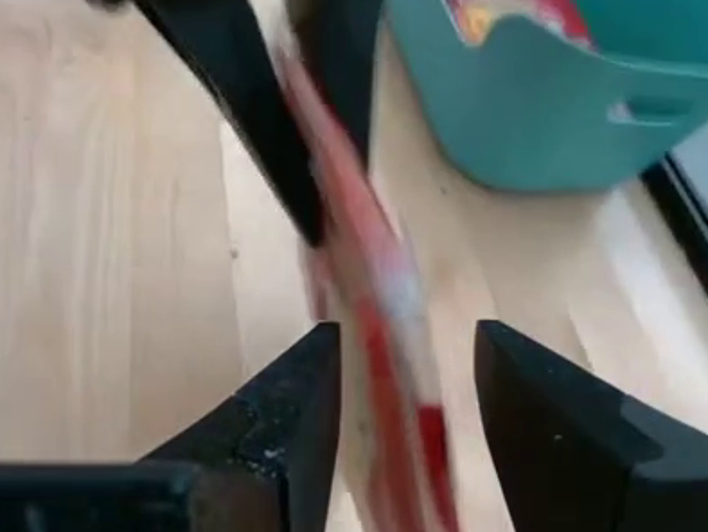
Along the approach axis only, how far from the fingertips to the bin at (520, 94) (centimetres)? -> Still 21.5 centimetres.
how much to move the arm left or right and up or down so it lines up with the bin
Answer in centimetres. -> Go 7.8 centimetres right and 2.2 centimetres up.
Need the left-right offset of the red packet at (392, 437) wrt the fingertips. Answer in centimetres. -> From here, 0.3 centimetres left.
Where does the red packet at (392, 437) lie vertically with respect to the gripper's line of approach, according to the wrist camera (centimetres)? -> About 1.3 centimetres down.
